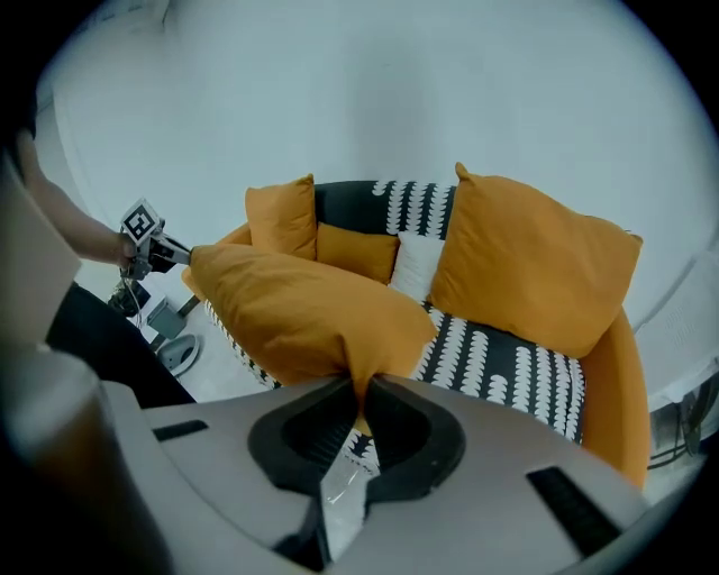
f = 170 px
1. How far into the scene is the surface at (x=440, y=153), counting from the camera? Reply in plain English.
15.2 inches or so.
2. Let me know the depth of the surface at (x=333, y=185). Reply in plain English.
Maybe 24.3 inches.
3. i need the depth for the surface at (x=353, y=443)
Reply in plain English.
Roughly 11.0 inches.
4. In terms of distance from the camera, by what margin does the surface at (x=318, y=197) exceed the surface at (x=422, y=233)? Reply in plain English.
Depth difference is 6.0 inches.
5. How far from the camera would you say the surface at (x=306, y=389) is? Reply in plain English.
The depth is 3.1 inches.
